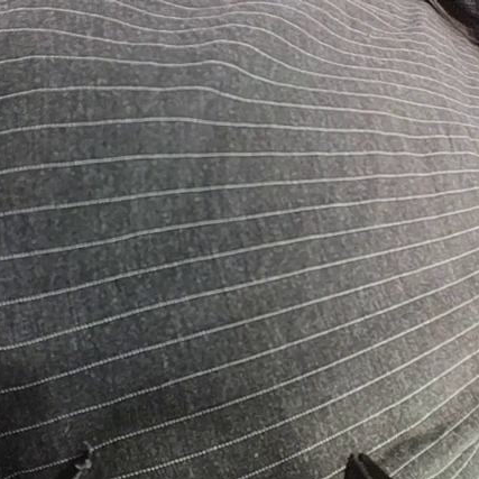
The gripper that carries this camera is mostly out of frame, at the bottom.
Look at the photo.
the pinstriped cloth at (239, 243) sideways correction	0.5cm right.
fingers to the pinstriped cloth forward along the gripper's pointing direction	5.4cm.
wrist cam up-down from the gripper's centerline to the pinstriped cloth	4.7cm up.
